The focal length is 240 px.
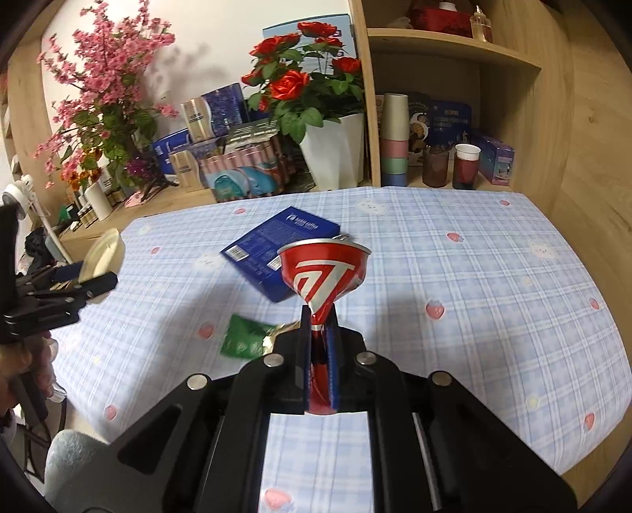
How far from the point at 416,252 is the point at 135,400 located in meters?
0.46

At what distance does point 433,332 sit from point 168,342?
349 mm

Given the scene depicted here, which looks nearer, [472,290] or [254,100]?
[472,290]

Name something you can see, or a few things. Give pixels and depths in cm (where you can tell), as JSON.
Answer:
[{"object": "dark blue box", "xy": [277, 245]}, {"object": "crushed red can", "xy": [324, 272], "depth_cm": 10.7}]

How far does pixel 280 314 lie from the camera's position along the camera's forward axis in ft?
0.99

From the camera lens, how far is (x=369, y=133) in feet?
1.47

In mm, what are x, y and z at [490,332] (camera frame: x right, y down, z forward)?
(209, 96, 226)

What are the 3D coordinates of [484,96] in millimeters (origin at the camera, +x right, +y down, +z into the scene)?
(552, -515, 530)

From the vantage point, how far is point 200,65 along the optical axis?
65.3 cm

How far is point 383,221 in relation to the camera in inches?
16.76

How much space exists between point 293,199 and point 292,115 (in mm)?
190

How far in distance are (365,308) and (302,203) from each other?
11.82 inches

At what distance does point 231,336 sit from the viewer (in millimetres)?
268

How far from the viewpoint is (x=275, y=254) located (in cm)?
33.5

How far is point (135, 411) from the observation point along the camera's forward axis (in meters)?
0.20

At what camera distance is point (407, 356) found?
0.763 feet

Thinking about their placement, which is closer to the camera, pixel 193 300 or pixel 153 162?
pixel 193 300
